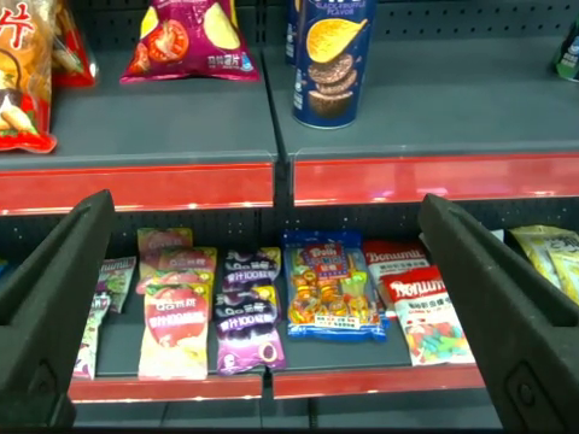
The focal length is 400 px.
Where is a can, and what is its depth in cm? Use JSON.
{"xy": [334, 19], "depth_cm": 32.9}
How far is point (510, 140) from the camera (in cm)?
35.8
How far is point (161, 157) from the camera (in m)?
0.349
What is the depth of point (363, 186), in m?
0.355
